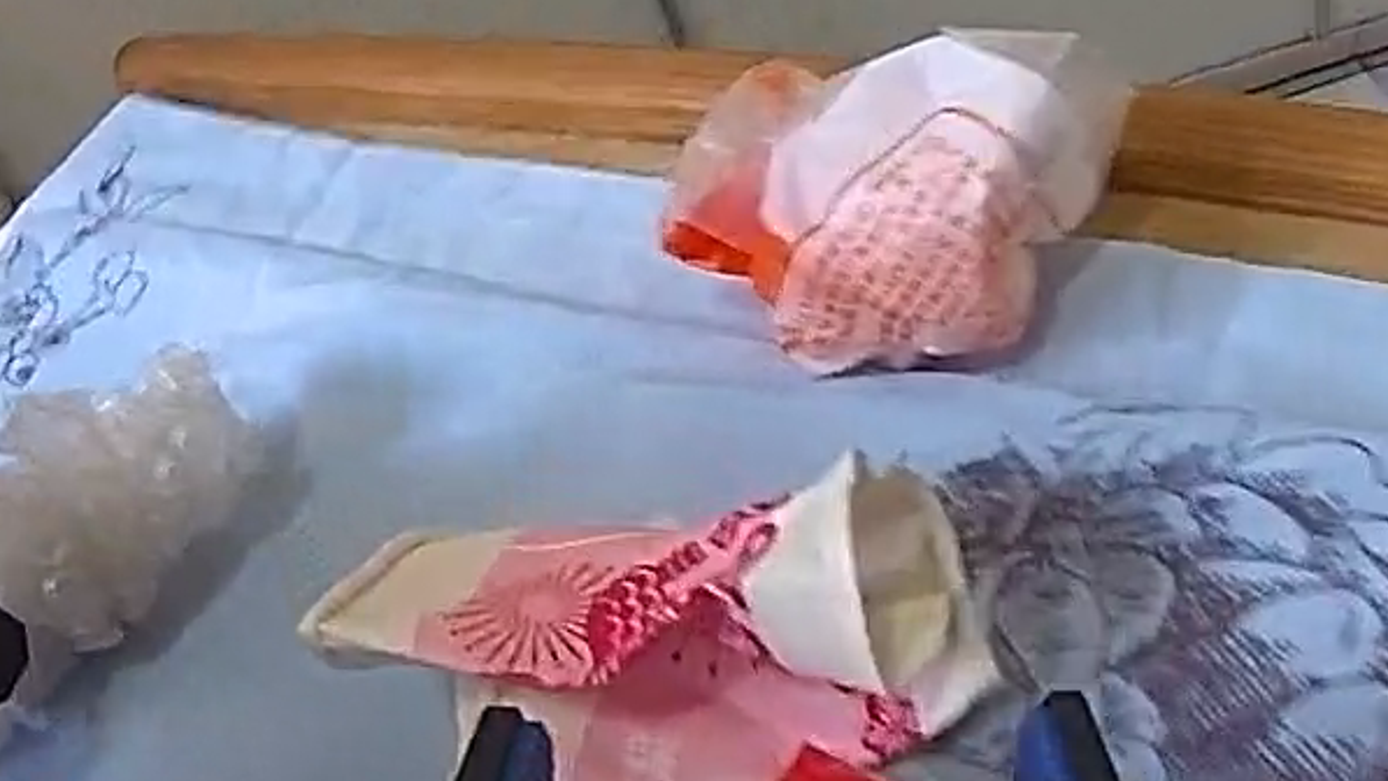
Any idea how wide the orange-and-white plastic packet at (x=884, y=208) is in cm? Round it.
roughly 5cm
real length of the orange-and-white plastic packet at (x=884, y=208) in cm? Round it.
roughly 7cm
